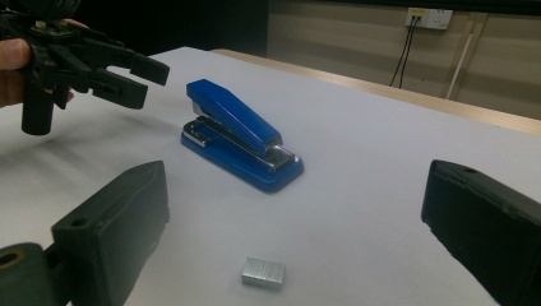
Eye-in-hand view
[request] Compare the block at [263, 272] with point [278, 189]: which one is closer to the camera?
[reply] the block at [263, 272]
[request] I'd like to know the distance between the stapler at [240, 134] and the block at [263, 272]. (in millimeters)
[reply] 119 millimeters
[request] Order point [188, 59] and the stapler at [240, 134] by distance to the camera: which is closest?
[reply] the stapler at [240, 134]
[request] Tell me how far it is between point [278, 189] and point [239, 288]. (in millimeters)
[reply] 88 millimeters
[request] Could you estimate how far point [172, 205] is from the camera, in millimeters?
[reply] 216 millimeters
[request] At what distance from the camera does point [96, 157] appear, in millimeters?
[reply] 271 millimeters
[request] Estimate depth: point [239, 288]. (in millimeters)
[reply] 160 millimeters
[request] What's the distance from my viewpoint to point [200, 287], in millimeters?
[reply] 161 millimeters
